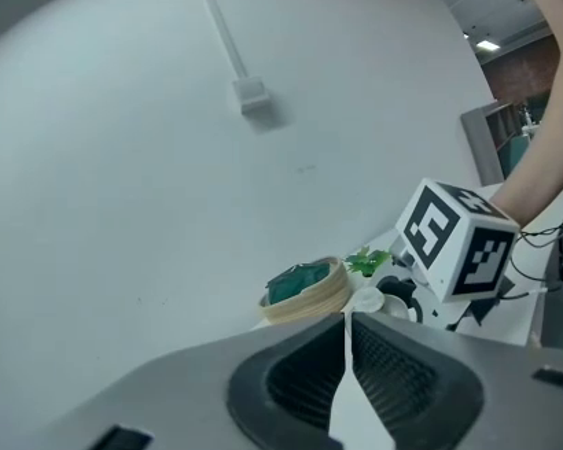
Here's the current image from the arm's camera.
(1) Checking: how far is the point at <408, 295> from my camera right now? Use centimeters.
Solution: Approximately 18.4 cm.
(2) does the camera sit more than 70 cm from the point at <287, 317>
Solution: Nope
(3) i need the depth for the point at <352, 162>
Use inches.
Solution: Estimated at 25.9 in.
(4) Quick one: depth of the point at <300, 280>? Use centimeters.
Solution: Somewhere near 46.7 cm.
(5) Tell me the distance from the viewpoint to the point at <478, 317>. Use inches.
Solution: 4.8 in, roughly.
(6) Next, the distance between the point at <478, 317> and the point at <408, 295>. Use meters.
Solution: 0.074 m or so.
